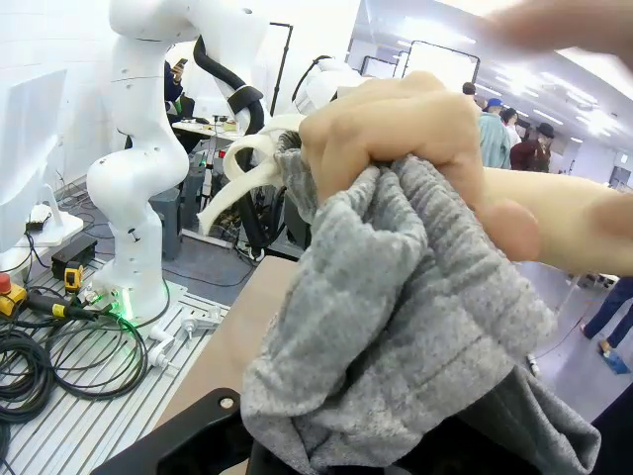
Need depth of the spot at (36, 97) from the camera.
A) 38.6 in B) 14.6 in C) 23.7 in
C

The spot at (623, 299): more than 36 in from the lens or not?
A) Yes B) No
A

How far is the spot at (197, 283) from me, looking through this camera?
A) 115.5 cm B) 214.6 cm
B

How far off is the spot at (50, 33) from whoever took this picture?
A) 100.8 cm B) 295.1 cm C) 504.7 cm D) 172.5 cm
D

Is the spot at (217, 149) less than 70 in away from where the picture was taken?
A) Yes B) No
B

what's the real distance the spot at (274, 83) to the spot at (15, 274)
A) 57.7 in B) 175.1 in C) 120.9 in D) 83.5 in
D

